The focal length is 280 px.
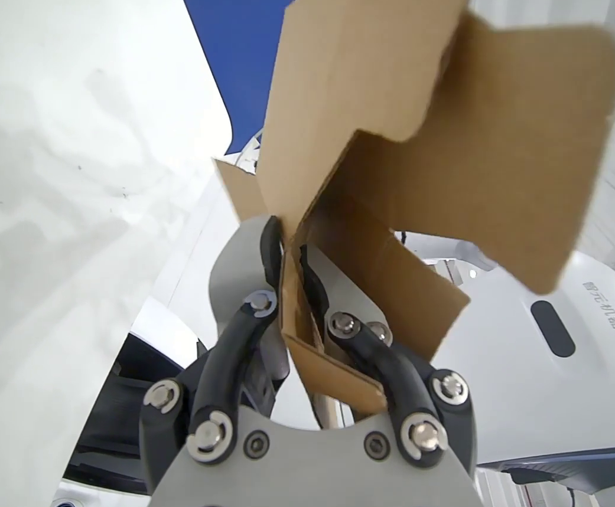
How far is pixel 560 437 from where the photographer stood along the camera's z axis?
264mm

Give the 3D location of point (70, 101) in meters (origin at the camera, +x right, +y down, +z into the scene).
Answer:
(-0.224, -0.143, 0.255)

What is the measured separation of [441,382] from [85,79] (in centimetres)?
38.9

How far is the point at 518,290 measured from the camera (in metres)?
0.347

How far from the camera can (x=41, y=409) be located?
0.673 feet

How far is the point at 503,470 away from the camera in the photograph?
32.4 cm

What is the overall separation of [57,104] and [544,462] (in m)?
0.603

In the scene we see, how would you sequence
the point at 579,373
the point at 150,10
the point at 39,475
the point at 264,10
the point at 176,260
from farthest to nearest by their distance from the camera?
the point at 176,260
the point at 264,10
the point at 150,10
the point at 579,373
the point at 39,475

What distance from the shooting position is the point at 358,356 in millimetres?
79

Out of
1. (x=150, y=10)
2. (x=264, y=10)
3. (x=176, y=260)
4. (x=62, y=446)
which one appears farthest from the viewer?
(x=176, y=260)

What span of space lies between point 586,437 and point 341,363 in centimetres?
35.5

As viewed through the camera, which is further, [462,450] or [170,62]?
[170,62]

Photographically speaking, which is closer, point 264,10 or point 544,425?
point 544,425

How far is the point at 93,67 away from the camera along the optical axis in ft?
0.924

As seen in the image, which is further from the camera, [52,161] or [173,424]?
[52,161]

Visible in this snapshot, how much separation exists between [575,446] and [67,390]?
1.571ft

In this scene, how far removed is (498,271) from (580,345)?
0.137 meters

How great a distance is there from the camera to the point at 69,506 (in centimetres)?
46.8

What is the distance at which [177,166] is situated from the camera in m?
0.410

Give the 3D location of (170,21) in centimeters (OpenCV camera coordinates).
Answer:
(-21.4, -36.0, 41.9)

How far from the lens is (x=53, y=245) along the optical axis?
231 mm

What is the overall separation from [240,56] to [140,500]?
1324 millimetres

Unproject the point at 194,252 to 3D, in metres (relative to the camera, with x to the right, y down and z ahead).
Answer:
(-0.627, -0.006, 1.585)
